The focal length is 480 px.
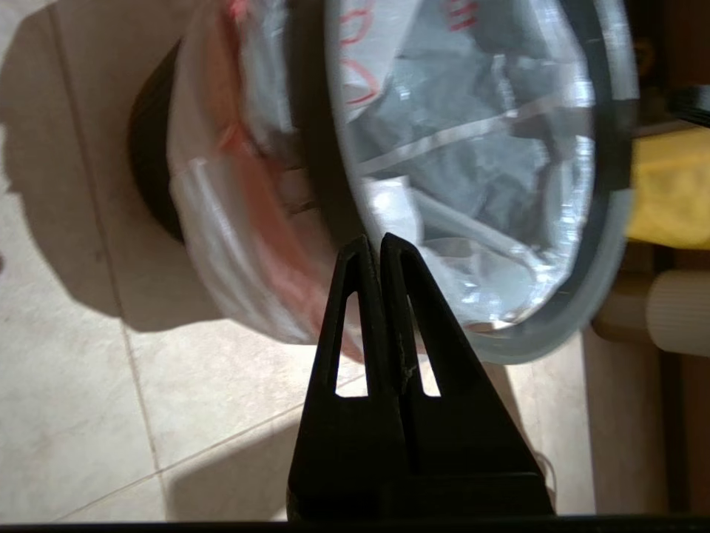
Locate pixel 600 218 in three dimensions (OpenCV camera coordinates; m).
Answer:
(0.154, -0.030, 0.311)

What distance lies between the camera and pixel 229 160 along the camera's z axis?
0.644 feet

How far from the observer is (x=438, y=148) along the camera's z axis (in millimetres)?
341

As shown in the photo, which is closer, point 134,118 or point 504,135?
point 504,135

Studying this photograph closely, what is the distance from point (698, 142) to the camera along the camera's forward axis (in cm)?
73.9

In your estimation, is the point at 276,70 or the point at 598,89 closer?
the point at 276,70

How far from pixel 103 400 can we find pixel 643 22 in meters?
1.199

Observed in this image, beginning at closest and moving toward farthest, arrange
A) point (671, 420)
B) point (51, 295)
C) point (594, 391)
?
point (51, 295), point (594, 391), point (671, 420)

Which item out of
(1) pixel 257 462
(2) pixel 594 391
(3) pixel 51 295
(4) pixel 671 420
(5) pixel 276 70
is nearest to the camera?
(5) pixel 276 70

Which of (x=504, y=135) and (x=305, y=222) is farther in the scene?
(x=504, y=135)

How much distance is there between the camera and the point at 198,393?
44.2cm

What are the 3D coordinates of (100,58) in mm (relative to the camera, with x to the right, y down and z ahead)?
(-214, -175, 395)

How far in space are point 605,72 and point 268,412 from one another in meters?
0.408

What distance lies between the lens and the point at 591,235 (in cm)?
31.0

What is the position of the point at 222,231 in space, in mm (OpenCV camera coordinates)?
(-59, -16, 211)

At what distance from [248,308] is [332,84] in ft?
0.374

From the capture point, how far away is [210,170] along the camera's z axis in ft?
0.665

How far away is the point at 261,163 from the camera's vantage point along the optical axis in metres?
0.190

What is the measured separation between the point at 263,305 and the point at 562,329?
16.9cm

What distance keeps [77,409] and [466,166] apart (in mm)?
356

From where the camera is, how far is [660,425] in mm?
1152

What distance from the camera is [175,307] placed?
43.0 cm

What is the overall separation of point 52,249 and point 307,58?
0.305m
